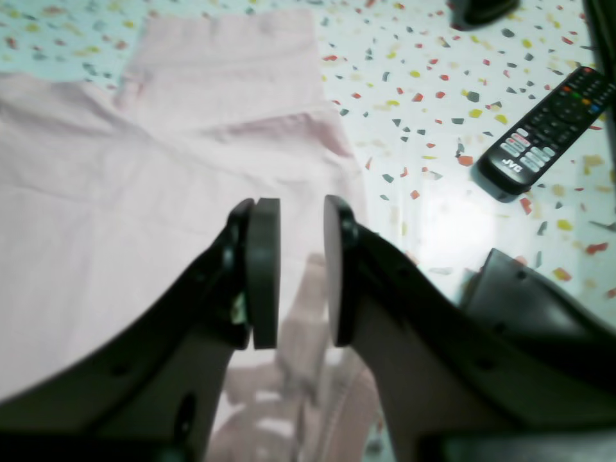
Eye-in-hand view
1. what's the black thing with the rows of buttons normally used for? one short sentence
It's used to control a TV or similar device from a distance.
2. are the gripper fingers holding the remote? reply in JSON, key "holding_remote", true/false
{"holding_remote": false}
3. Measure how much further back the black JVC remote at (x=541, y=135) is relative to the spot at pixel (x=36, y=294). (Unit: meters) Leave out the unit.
0.057
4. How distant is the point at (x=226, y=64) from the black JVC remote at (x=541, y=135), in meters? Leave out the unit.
0.293
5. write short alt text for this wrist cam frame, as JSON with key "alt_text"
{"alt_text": "Dark gripper fingers above pale pink fabric on a white surface with colourful speckles"}
